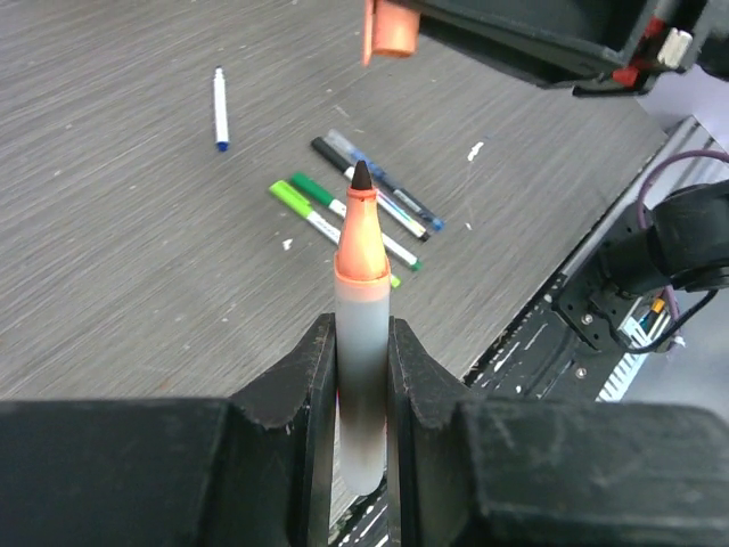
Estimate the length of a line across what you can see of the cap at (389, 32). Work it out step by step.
True size ≈ 2.0 cm
Edge pixels: (362, 32), (418, 34)
Size in pixels = √((418 − 362)² + (34 − 32)²) = 56 px
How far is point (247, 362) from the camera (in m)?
0.347
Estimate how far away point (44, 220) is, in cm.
33.0
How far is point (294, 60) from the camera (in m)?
0.442
